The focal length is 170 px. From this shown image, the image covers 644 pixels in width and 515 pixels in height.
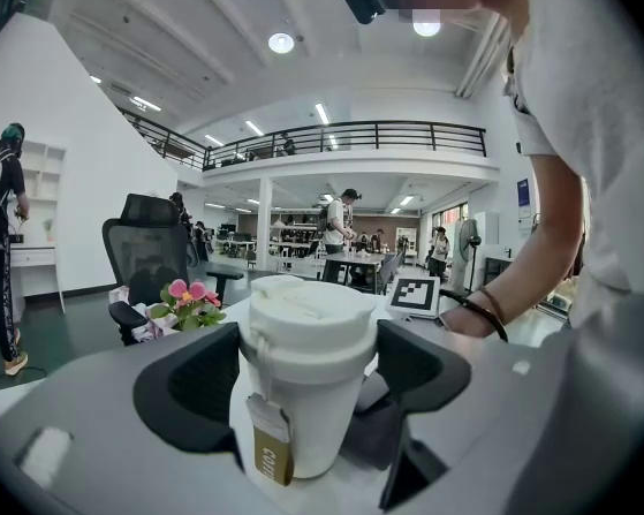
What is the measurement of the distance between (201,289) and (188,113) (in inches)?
336.12

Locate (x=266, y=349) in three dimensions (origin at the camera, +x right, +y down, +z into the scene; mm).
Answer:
(-22, 38, 65)

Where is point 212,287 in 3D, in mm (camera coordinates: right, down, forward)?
(-1991, 584, 2838)

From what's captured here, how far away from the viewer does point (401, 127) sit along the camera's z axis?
3.28 meters

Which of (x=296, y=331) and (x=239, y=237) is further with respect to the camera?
(x=239, y=237)

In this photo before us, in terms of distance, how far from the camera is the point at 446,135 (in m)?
3.08

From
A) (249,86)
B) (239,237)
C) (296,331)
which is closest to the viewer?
(296,331)

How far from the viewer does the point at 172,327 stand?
0.782ft

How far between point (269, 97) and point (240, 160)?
2363 mm

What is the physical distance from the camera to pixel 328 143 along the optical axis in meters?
3.86

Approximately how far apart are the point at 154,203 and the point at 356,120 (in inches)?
181.65

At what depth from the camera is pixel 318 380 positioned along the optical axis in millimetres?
63

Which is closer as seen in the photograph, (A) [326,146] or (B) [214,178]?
(A) [326,146]

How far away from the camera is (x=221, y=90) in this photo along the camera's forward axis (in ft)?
12.63

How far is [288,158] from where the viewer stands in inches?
144.63

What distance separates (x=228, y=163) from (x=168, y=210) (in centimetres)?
512.3

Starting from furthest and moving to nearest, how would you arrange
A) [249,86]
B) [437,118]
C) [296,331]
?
1. [249,86]
2. [437,118]
3. [296,331]

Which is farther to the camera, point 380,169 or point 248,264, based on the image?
point 248,264

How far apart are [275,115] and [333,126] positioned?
11.213 ft

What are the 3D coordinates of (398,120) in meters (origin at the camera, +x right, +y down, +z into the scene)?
(1.912, -3.277, 3.311)

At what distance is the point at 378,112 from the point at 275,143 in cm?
290.4

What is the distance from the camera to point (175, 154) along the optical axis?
140.41 inches

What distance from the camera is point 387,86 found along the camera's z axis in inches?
124.32
